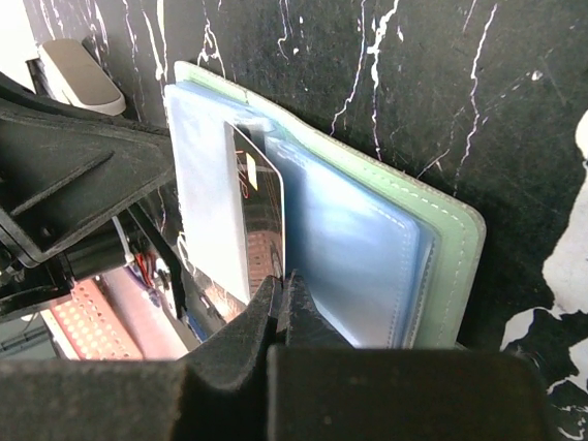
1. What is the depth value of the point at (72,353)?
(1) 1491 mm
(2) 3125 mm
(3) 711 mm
(3) 711 mm
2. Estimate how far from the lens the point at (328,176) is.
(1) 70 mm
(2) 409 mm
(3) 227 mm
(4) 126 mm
(4) 126 mm
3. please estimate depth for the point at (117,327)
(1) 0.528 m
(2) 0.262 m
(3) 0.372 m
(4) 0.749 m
(4) 0.749 m
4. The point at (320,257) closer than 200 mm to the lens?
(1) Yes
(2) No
(1) Yes
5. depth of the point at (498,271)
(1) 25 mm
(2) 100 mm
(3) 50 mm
(2) 100 mm
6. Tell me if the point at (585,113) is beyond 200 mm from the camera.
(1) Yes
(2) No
(2) No
